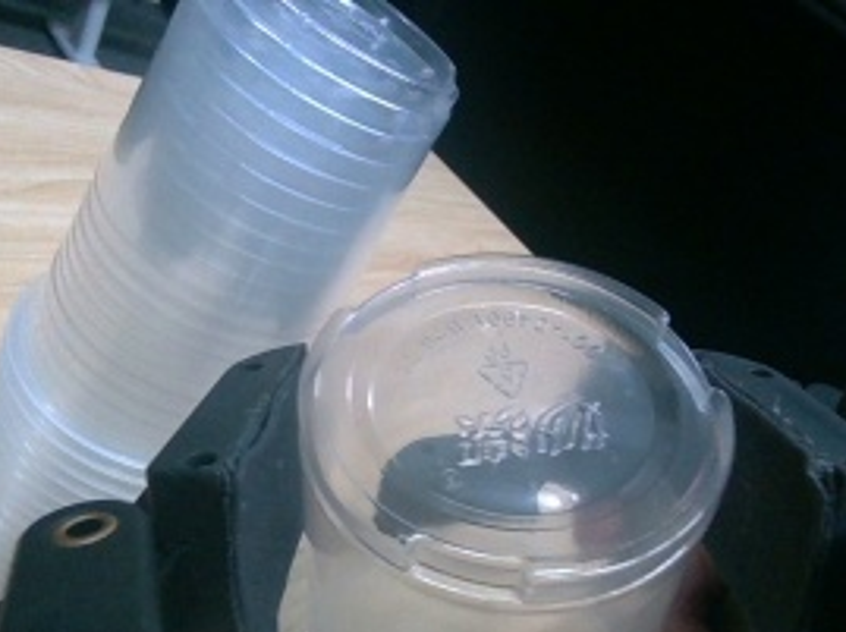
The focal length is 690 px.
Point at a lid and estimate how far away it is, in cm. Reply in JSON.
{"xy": [514, 416], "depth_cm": 8.8}
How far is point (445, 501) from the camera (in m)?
0.079
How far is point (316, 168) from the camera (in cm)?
11.6
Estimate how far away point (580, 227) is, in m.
1.192
